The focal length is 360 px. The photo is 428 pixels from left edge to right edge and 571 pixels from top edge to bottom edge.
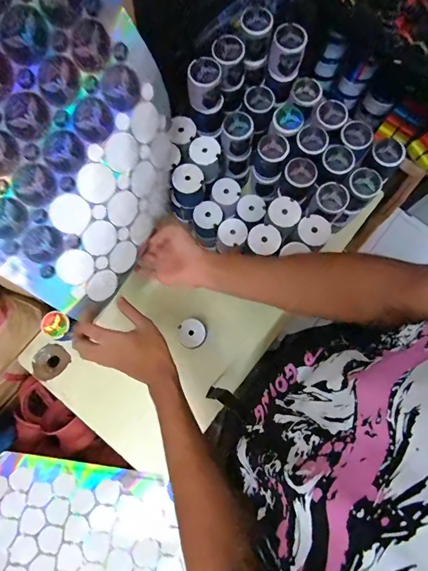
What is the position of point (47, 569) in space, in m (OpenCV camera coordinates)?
(-0.298, 0.509, 0.627)

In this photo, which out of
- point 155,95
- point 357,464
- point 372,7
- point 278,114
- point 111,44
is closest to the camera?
point 357,464

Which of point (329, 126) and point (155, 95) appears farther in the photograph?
point (329, 126)

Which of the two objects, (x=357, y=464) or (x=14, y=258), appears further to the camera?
(x=14, y=258)

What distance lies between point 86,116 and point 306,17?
132.8cm

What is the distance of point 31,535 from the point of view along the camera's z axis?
0.651 m

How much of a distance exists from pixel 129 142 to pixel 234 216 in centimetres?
27.8

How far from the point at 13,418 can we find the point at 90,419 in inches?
8.65

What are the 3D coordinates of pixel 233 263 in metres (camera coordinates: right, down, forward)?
(0.027, -0.033, 0.522)

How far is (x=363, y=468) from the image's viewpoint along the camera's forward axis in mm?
259

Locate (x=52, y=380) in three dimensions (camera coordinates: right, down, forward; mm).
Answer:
(-328, 194, 717)

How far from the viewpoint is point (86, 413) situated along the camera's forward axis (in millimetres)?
717

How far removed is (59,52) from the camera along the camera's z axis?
0.373 meters

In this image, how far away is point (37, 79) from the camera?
371 mm

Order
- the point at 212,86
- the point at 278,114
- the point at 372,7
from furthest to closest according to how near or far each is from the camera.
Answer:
the point at 372,7 → the point at 278,114 → the point at 212,86

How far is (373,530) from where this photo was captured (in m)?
0.216

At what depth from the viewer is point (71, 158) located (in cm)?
42.9

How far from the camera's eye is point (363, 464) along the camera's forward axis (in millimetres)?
263

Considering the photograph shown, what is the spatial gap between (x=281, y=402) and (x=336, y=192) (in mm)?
383

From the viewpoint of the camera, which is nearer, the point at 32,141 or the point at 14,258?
the point at 32,141

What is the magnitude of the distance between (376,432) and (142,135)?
0.430 meters

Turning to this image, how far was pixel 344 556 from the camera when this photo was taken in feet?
0.748

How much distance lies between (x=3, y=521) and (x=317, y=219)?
80.3cm
